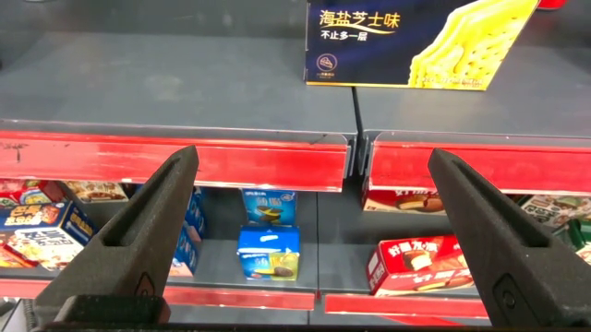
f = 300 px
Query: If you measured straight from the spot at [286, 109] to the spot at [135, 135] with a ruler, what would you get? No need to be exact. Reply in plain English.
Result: ~12cm
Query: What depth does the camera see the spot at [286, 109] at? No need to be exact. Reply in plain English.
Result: Approximately 25cm.
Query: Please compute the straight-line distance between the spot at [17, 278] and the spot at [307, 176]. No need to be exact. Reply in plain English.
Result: Roughly 64cm in a straight line.
